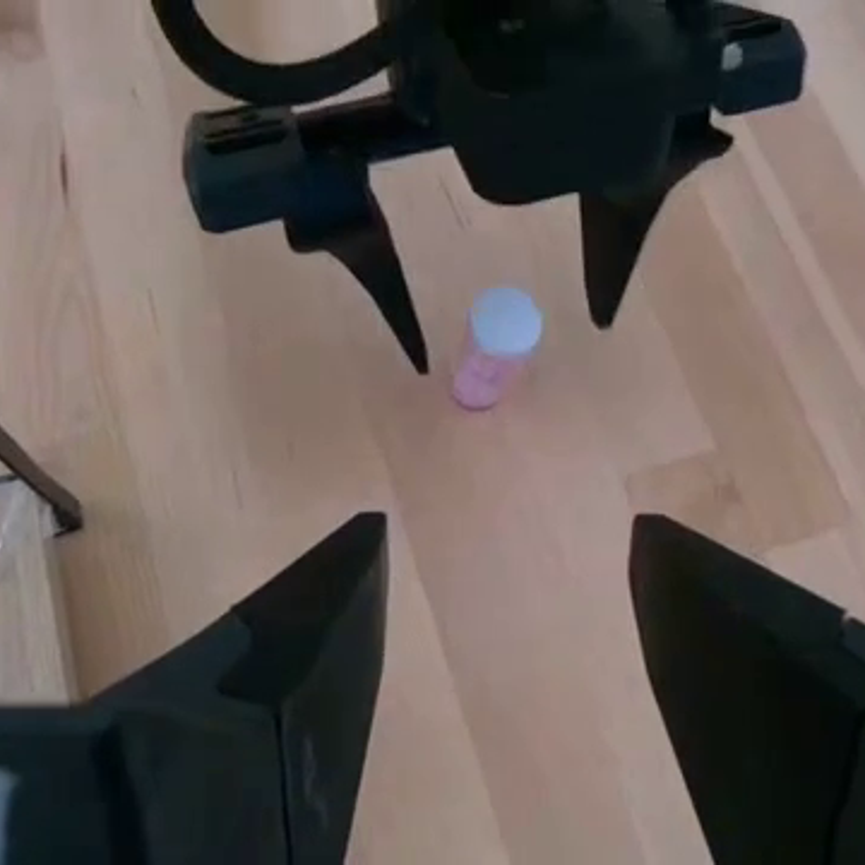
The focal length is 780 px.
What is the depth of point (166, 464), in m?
0.303
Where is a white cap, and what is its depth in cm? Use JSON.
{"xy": [508, 315], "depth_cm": 27.6}
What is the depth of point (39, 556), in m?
0.244
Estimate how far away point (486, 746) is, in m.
0.282
